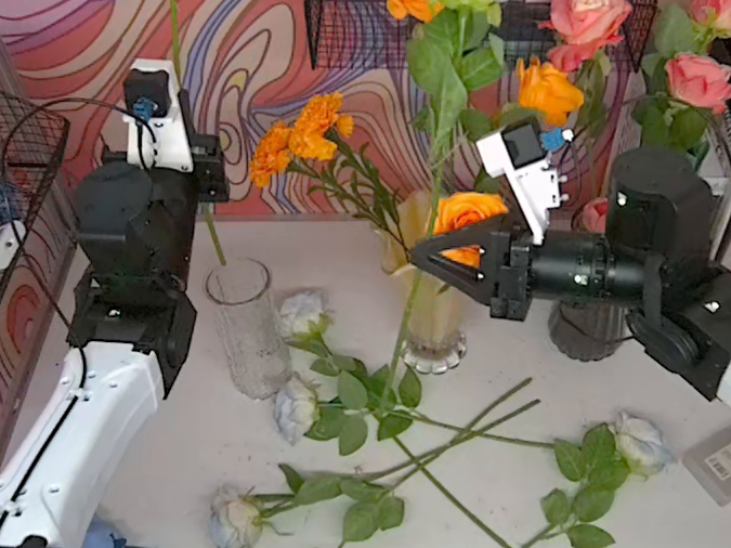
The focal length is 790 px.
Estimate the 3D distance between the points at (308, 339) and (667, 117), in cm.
51.9
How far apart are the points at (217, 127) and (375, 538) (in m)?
0.622
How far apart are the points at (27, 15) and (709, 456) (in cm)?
100.3
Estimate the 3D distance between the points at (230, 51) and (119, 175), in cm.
52.4
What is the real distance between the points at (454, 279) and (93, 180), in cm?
28.5
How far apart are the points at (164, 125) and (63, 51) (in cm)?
52.6
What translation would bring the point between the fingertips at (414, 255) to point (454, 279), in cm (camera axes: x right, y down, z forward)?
3.3, 2.1, -1.5
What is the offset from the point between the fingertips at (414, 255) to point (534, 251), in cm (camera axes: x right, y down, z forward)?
9.3, 0.0, -5.0
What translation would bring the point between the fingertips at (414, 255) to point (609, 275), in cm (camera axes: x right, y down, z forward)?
14.7, 1.9, -6.3
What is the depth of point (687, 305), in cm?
55.1
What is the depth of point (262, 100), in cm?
110.8
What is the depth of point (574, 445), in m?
0.947
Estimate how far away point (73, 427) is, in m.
0.518
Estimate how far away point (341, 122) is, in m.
0.824
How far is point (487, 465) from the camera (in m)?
0.970
